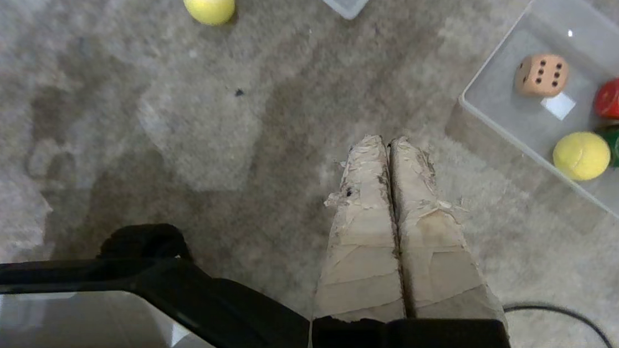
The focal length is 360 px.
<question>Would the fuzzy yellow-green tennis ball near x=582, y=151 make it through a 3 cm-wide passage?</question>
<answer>No.</answer>
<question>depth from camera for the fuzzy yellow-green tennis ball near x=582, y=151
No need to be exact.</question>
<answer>Estimated at 44 cm.</answer>
